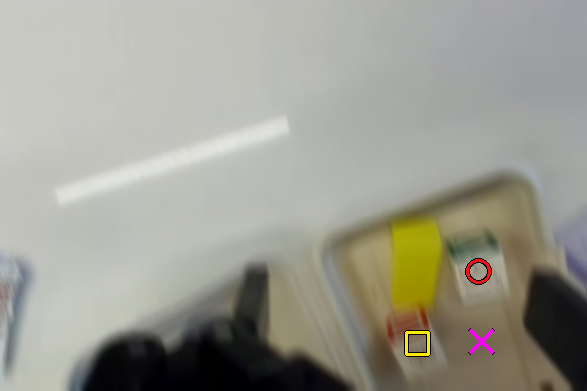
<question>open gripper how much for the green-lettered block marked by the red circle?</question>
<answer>3.1 centimeters</answer>
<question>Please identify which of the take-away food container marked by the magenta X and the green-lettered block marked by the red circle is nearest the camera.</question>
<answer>the green-lettered block</answer>
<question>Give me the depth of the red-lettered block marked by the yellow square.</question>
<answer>32.4 centimeters</answer>
